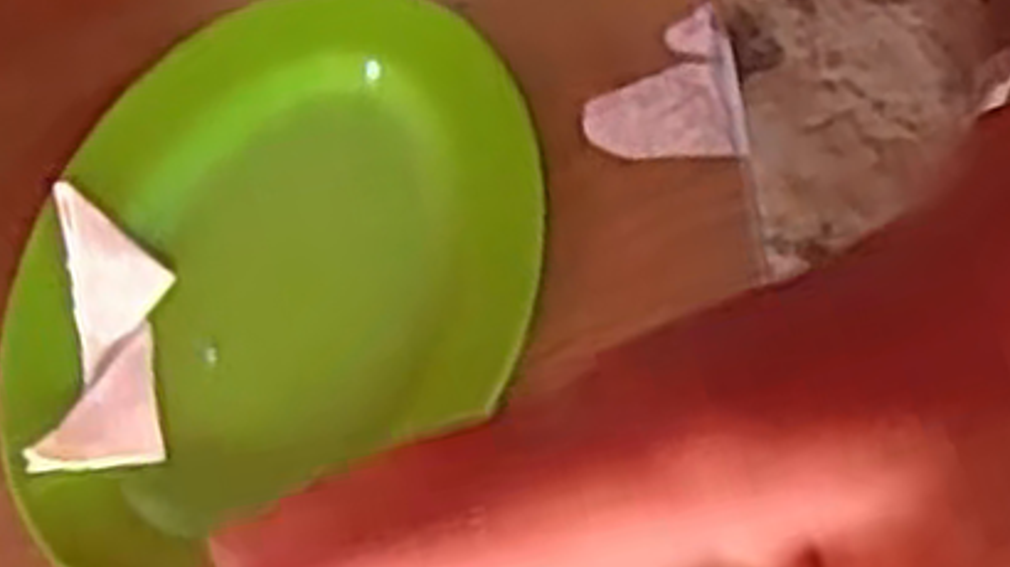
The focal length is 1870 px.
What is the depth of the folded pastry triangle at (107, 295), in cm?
66.9
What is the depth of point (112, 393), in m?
0.65
